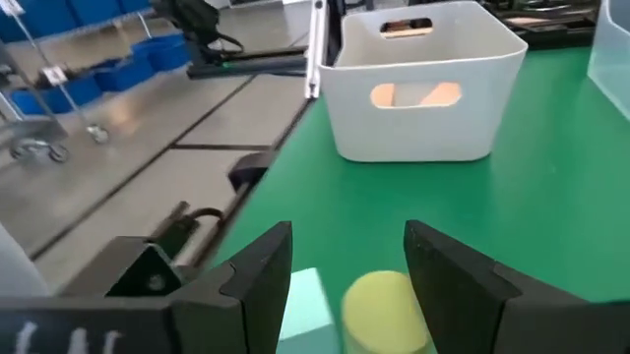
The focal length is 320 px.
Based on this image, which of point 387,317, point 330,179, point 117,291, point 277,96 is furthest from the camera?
point 277,96

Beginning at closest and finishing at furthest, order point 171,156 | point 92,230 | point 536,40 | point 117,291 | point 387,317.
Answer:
point 387,317, point 117,291, point 536,40, point 92,230, point 171,156

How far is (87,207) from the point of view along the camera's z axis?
151.4cm

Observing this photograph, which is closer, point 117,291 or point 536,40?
point 117,291

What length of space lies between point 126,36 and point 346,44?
124.92 inches

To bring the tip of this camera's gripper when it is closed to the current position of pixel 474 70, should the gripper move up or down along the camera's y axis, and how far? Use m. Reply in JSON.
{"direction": "up", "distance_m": 0.085}

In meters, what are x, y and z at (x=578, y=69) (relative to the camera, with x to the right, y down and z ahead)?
(0.284, -0.118, 0.341)

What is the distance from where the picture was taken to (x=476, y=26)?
291 millimetres

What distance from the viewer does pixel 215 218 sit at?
254 millimetres

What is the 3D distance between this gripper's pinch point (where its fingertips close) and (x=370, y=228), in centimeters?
10.3

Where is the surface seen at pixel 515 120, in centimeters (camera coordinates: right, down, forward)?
(17.7, -5.2, 28.1)

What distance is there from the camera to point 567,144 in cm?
24.2

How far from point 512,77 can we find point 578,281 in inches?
4.87

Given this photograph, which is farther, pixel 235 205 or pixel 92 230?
pixel 92 230

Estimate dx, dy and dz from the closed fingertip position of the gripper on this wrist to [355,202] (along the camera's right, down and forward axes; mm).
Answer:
(18, -1, 122)

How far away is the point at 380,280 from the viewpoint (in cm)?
10.5

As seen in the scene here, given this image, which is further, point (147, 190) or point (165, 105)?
point (165, 105)

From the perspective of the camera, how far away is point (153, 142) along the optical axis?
79.37 inches

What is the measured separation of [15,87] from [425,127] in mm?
2584

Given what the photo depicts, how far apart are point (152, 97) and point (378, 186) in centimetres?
304.4

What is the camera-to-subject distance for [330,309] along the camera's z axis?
16.7 cm

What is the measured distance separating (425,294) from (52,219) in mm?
1899

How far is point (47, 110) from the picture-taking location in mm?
1894

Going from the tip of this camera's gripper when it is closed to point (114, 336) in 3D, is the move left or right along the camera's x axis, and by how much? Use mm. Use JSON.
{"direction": "left", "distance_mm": 33}

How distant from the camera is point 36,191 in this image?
5.741 feet

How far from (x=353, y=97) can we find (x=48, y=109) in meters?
2.377

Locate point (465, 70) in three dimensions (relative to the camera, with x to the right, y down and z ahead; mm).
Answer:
(92, -67, 195)
